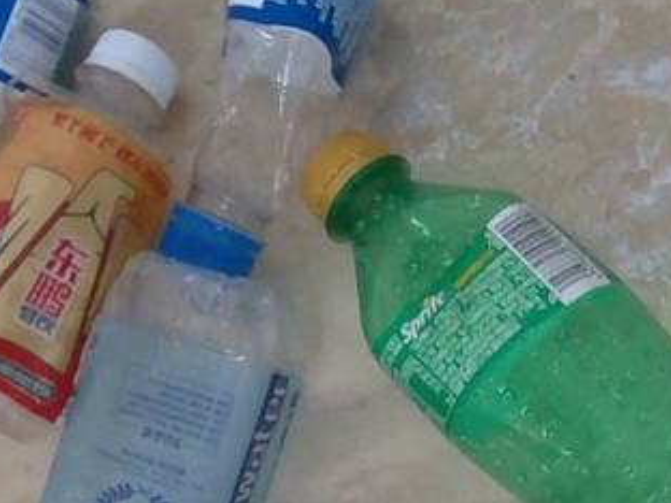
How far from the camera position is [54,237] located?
249 millimetres

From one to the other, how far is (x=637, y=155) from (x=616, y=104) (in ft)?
0.059

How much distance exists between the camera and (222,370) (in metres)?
0.228

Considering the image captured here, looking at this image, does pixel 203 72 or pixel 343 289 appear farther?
pixel 203 72

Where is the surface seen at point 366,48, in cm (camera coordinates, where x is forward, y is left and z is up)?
(29.6, -1.0, 6.8)

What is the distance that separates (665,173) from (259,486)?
0.155 metres

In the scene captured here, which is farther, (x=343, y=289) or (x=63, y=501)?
(x=343, y=289)

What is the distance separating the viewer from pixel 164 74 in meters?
0.292

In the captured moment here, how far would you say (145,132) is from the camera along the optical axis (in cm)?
29.5

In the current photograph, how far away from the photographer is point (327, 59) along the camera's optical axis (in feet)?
0.825

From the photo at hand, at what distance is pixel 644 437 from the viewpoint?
19.0 centimetres

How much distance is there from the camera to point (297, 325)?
280 mm

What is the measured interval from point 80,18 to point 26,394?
0.137 meters

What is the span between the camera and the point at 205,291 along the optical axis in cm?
23.5

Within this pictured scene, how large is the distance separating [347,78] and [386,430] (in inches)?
4.70

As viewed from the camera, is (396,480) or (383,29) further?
(383,29)

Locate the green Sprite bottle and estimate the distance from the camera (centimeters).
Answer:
(579, 418), 19.6 centimeters

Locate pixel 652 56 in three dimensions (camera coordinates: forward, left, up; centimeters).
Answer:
(27.2, -9.8, 6.0)
